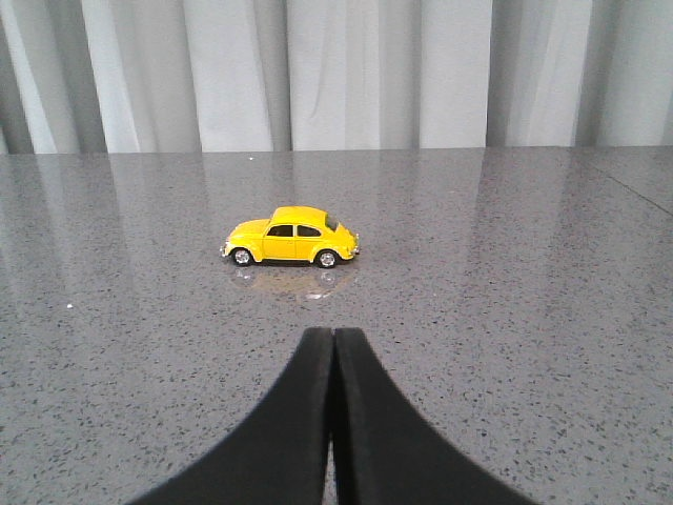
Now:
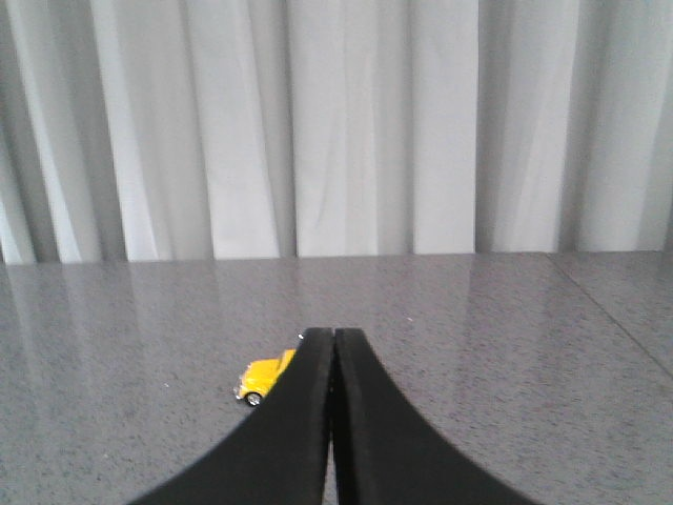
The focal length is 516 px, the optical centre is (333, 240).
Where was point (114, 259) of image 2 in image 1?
[92, 150]
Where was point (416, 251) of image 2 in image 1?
[423, 146]
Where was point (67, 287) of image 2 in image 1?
[40, 172]
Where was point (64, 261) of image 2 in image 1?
[38, 151]
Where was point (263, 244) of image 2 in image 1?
[255, 137]
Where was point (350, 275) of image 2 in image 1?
[351, 164]
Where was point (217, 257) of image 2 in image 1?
[204, 149]
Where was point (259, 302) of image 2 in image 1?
[250, 185]
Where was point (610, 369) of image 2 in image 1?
[643, 236]
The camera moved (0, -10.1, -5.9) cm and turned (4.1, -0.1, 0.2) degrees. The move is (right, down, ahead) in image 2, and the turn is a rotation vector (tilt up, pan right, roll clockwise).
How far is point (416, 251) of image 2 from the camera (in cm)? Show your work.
In image 1: (423, 146)
Lens distortion: small
Corrected for the turn = (423, 146) rotated by (-4.1, 0.1, -0.2) degrees = (423, 183)
Shift in y = 183 - 251 = -68 px
Pixels from centre = 183 - 240 = -57 px
Depth = (focal length * move down - pixels from centre * move ahead) / shift = (516 * (-10.1) - (-57) * (-5.9)) / (-68) = (-5211.6 - 336.3) / (-68) = -5547.9 / (-68) = 81.6 cm
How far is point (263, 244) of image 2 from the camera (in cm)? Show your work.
In image 1: (255, 137)
Lens distortion: small
Corrected for the turn = (255, 137) rotated by (-4.1, 0.1, -0.2) degrees = (257, 175)
Shift in y = 175 - 244 = -69 px
Pixels from centre = 175 - 240 = -65 px
Depth = (focal length * move down - pixels from centre * move ahead) / shift = (516 * (-10.1) - (-65) * (-5.9)) / (-69) = (-5211.6 - 383.5) / (-69) = -5595.1 / (-69) = 81.1 cm
